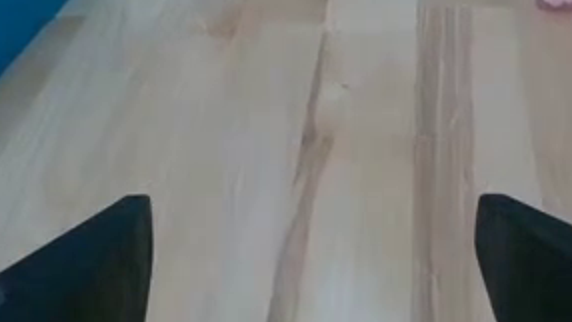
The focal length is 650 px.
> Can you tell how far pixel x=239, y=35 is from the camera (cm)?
33.6 cm
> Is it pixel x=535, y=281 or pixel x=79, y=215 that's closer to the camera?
pixel x=535, y=281
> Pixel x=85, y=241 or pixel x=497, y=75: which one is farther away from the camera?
pixel x=497, y=75
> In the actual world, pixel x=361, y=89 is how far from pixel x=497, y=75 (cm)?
6.1 cm
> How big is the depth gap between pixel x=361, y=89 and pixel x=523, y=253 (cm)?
20.3 cm
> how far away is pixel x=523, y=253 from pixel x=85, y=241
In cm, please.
6.1 cm
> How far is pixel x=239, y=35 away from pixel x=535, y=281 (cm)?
26.6 cm
